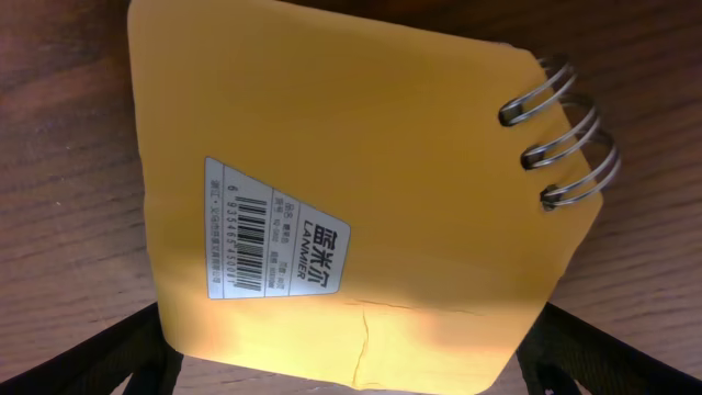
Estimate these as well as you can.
Operator: Work out how far the gripper fingertips are from the yellow notepad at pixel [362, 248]. (Unit: cm) Answer in JSON.
Robot: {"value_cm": 4}
